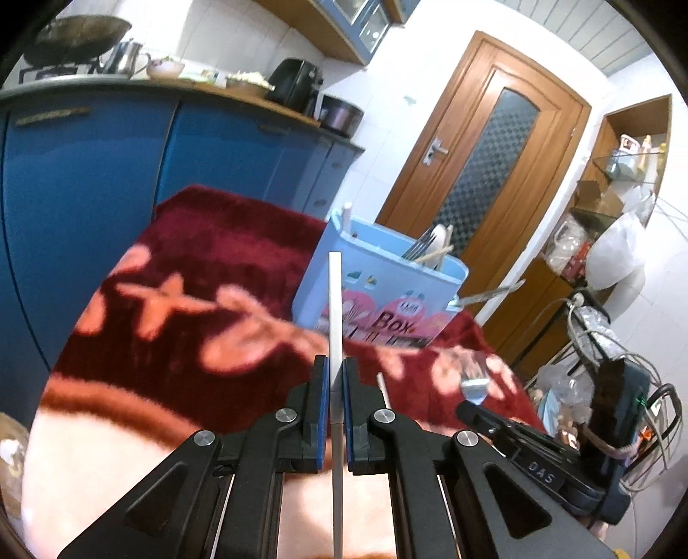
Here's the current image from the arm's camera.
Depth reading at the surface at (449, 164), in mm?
1288 millimetres
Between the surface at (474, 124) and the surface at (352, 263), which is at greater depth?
the surface at (474, 124)
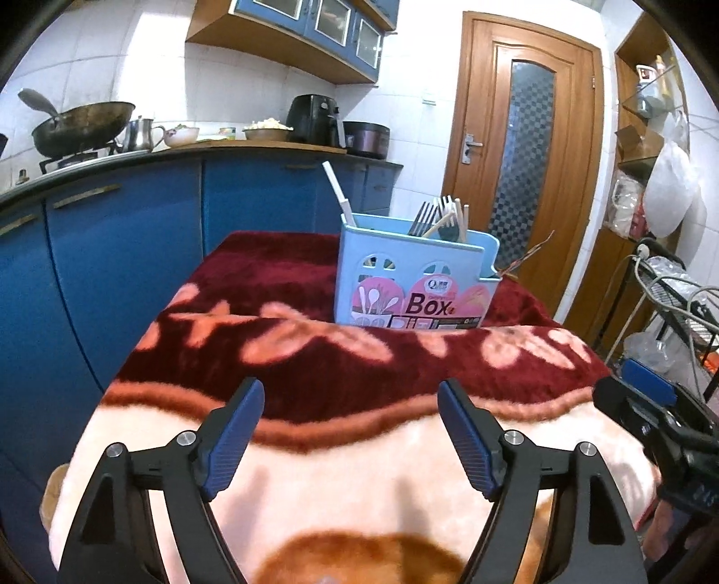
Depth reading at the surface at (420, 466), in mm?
157 millimetres
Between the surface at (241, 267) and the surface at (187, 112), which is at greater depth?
the surface at (187, 112)
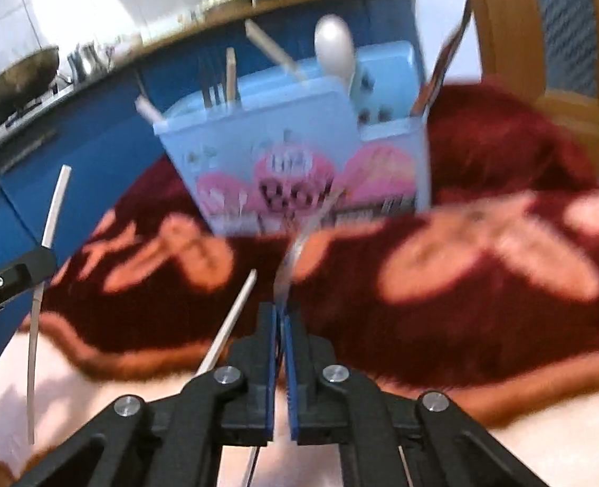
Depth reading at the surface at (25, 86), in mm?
501 millimetres
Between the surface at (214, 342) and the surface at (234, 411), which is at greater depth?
the surface at (214, 342)
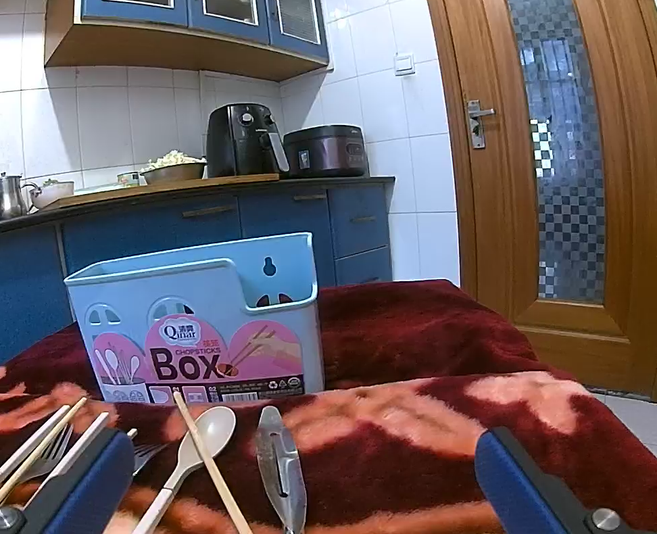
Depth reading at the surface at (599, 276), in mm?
1213 millimetres
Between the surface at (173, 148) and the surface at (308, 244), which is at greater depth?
the surface at (173, 148)
